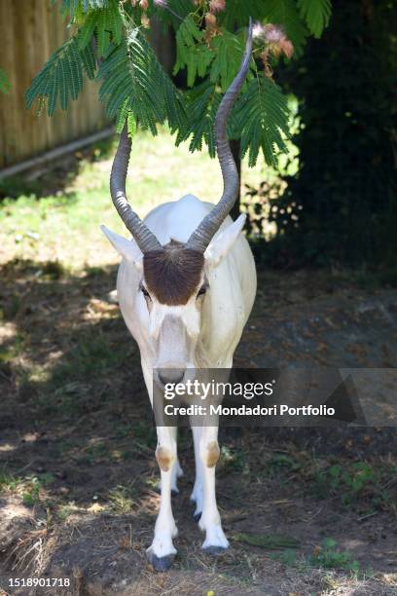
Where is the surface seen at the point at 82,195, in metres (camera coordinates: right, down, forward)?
(-1.37, -1.21, 10.52)

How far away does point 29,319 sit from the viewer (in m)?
7.49

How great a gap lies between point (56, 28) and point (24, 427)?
694 cm

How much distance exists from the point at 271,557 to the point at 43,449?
6.26ft

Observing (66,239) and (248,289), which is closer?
(248,289)

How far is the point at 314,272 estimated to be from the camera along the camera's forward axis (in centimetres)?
793

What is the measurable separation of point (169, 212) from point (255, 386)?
1672mm

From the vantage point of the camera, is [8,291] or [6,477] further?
[8,291]

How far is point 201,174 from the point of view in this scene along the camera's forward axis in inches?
445

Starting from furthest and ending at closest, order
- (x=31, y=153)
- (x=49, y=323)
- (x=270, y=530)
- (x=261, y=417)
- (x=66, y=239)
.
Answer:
(x=31, y=153) > (x=66, y=239) > (x=49, y=323) > (x=261, y=417) > (x=270, y=530)

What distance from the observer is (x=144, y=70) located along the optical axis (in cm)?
456

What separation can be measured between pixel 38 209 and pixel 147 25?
18.2 ft

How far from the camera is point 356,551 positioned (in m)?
4.80

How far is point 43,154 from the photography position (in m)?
11.7

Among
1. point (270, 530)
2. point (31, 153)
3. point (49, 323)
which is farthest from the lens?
point (31, 153)

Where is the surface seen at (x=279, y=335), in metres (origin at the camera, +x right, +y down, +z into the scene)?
(0.60, 0.28, 6.61)

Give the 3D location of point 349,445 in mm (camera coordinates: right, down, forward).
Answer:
(976, 951, 5754)

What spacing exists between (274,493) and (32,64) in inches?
286

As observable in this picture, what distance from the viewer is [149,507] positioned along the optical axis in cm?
523

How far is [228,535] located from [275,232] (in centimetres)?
405

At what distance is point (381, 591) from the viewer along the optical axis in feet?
14.4

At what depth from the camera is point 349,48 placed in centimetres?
767

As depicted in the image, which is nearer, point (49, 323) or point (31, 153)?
point (49, 323)
